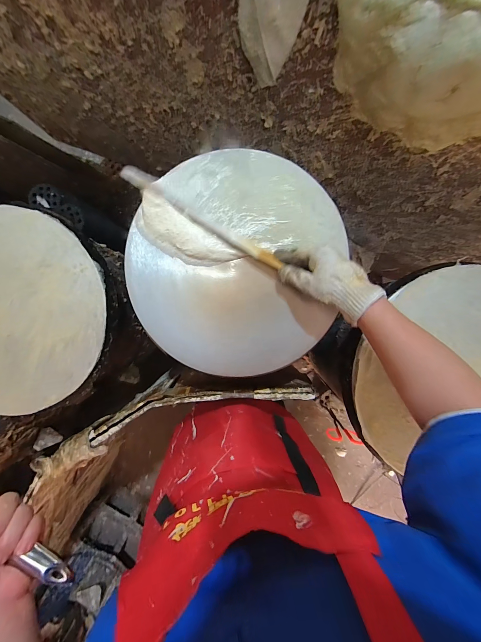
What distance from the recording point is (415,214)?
692mm

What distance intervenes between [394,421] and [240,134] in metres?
0.722

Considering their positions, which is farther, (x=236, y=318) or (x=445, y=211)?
(x=445, y=211)

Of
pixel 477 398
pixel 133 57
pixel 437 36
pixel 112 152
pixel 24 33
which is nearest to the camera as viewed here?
pixel 477 398

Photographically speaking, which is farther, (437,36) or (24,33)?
(24,33)

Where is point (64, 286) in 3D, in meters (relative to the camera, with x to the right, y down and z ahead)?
(-0.324, -0.064, 0.490)

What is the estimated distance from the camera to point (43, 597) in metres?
0.847

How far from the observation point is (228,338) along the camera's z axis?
0.470m

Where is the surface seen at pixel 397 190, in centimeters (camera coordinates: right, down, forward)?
(37.1, -30.9, 62.9)

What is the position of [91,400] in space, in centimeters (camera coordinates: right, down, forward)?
(-59.5, 31.6, 106.1)

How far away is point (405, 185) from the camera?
0.603m

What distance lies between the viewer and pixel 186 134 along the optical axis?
2.522 ft

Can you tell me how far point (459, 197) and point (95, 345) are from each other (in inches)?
32.09

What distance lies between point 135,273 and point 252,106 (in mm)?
438

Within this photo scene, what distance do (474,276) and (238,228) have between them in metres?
0.414

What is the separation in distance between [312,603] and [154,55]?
850 mm

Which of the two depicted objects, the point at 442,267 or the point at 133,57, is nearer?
the point at 442,267

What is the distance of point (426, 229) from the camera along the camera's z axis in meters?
0.735

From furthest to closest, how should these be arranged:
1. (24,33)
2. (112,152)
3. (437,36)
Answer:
(112,152) → (24,33) → (437,36)

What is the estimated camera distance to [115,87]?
2.259ft

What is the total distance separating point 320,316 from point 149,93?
0.695 m

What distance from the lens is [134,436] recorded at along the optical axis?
1.428m

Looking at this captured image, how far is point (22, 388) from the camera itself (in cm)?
49.4
